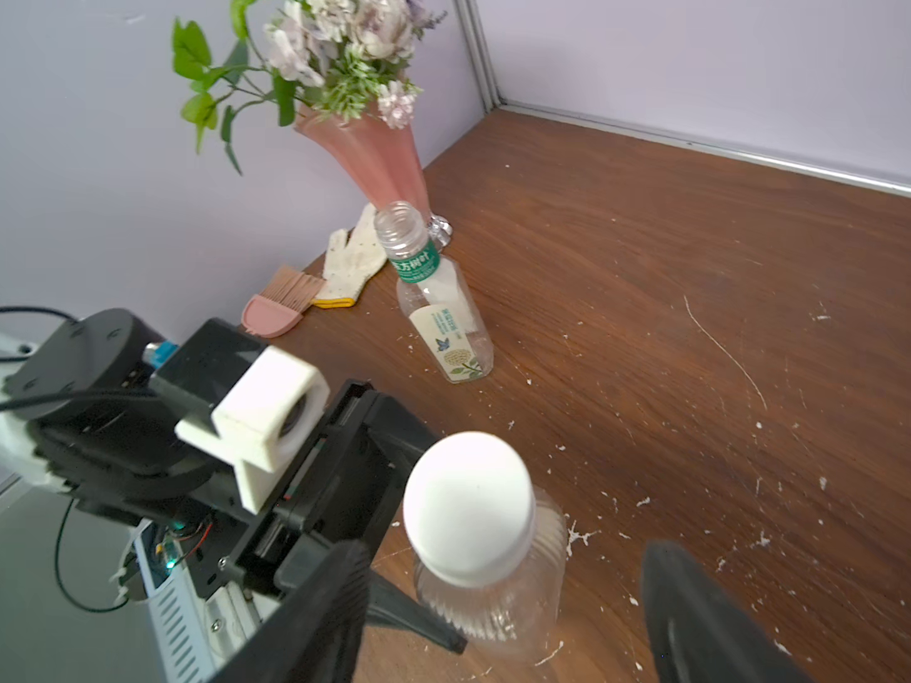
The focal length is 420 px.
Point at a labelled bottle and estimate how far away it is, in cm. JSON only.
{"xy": [438, 309], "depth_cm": 38.9}
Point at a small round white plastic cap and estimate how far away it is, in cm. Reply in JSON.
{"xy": [468, 496], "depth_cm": 12.2}
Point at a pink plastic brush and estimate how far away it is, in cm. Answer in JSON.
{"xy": [272, 314], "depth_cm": 63.0}
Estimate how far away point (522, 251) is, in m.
0.584
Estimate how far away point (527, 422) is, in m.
0.431
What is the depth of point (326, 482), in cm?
19.9
